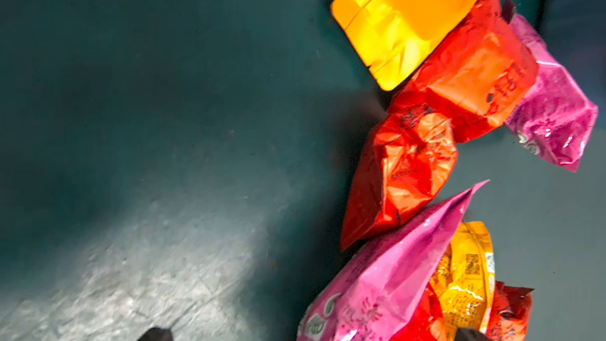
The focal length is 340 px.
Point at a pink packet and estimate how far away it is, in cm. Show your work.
Position in the image: (364, 307)
Edges: (348, 262), (411, 315)
Apparent size = sqrt((411 - 348)**2 + (315 - 262)**2) = 82 px
Actual size ~ 3.8 cm
Distance = focal length * actual size / apparent size = 340 * 3.8 / 82 = 15.8 cm
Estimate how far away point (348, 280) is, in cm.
16.8
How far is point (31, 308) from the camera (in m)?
0.117
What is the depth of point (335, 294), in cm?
16.5
